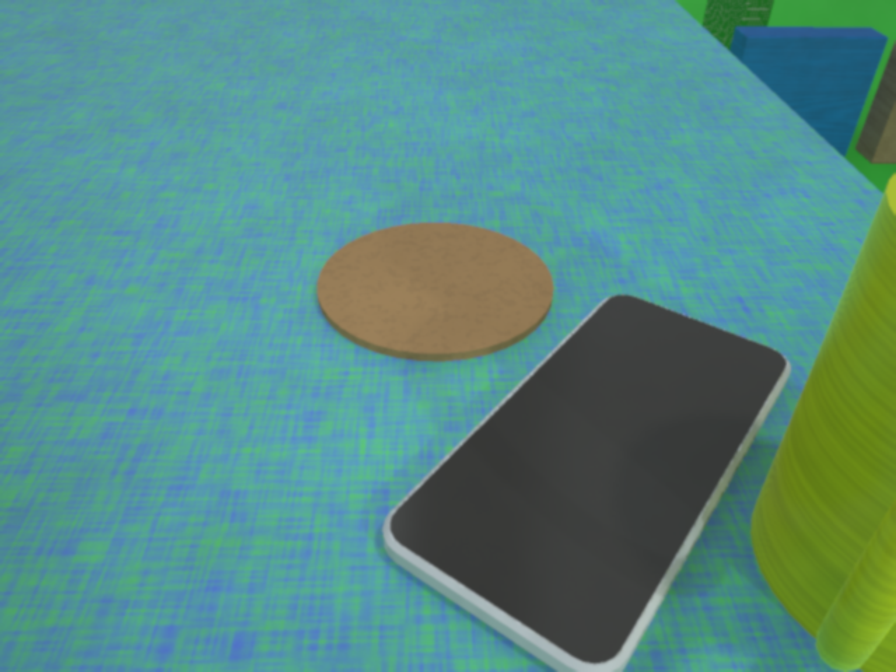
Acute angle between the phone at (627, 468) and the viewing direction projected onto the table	36 deg
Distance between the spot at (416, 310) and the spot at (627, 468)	11.4 cm
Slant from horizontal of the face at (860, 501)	90 deg
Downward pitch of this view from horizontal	38 deg
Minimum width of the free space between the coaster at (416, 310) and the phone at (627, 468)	1.6 cm
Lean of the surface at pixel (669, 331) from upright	90 deg
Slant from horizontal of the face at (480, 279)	0 deg
